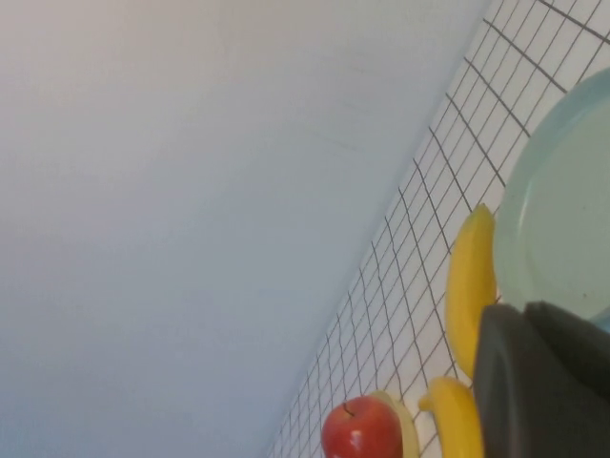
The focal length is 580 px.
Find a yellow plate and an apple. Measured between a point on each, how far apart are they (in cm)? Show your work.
Yellow plate: at (410, 434), depth: about 56.0 cm
Apple: at (360, 428), depth: about 53.6 cm
Gap across the image: about 5.2 cm
Depth gap = 56.0 - 53.6 = 2.4 cm
Straight-line distance = sqrt(gap across the image^2 + depth gap^2) = sqrt(5.2^2 + 2.4^2) = 5.7 cm
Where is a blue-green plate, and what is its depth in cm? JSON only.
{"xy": [551, 239], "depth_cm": 43.2}
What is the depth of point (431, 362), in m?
0.571
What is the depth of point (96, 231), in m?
0.826
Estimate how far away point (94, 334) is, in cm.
92.7
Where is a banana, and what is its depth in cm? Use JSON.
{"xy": [471, 281], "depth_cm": 48.2}
